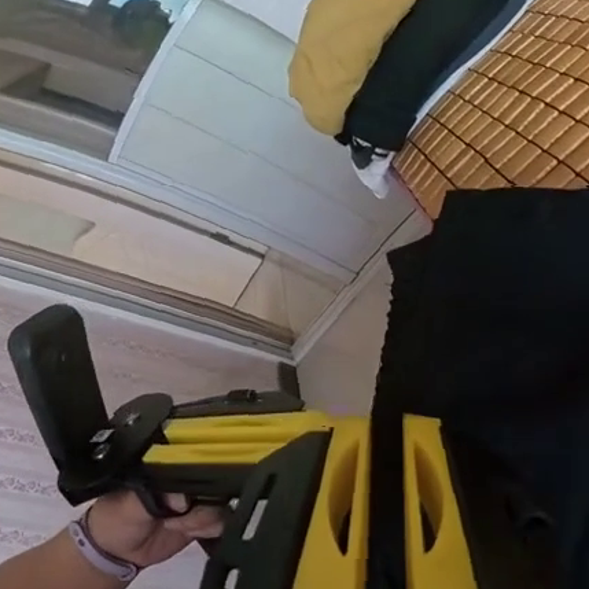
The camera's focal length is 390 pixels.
[INFO] viewer distance to the point at column 70, row 455: 7.1 in
[INFO] depth reading for the point at column 81, row 466: 6.8 in
[INFO] viewer distance to the point at column 59, row 382: 7.0 in
[INFO] the point at column 54, row 431 z-depth: 6.9 in
[INFO] the point at column 63, row 452 depth from viewpoint: 7.0 in
